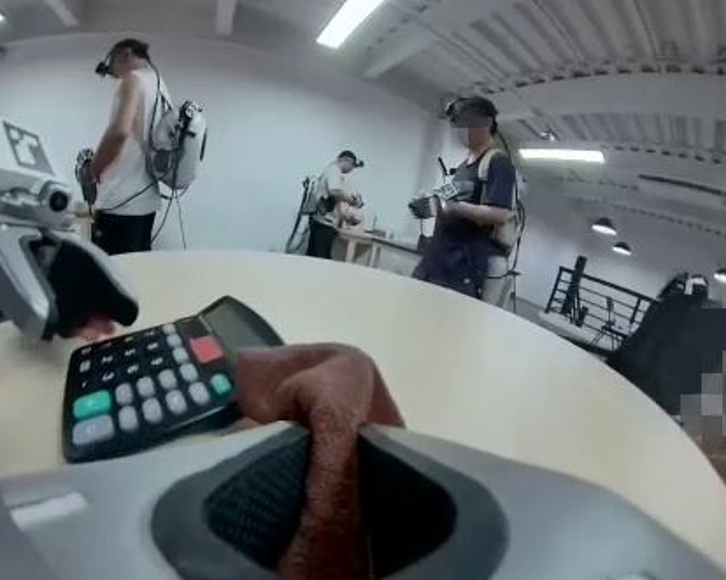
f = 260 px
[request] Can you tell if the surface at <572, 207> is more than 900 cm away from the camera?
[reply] No
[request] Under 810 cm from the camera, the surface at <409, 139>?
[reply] Yes
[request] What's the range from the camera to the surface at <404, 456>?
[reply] 8 cm
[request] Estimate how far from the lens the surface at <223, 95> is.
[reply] 226 cm
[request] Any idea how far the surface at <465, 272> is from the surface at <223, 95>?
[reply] 301 cm
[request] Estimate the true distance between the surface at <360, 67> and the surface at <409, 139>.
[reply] 117 cm
